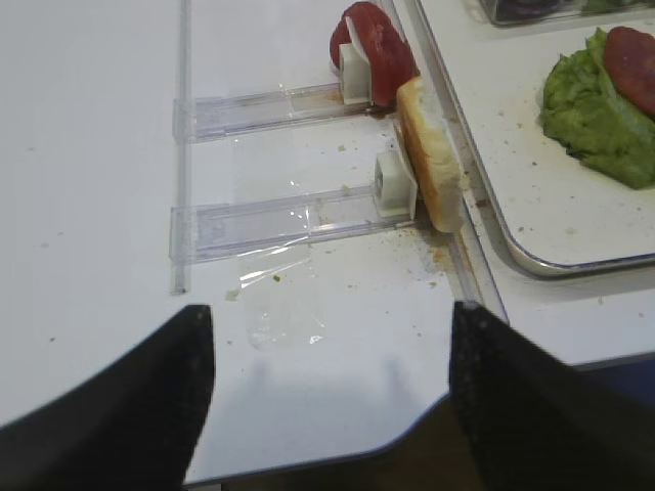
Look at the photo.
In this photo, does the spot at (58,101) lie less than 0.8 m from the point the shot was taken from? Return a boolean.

true

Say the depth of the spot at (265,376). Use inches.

11 in

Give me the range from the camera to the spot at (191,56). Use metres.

0.42 m

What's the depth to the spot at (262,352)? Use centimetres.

28 cm

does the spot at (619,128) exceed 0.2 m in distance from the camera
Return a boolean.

true

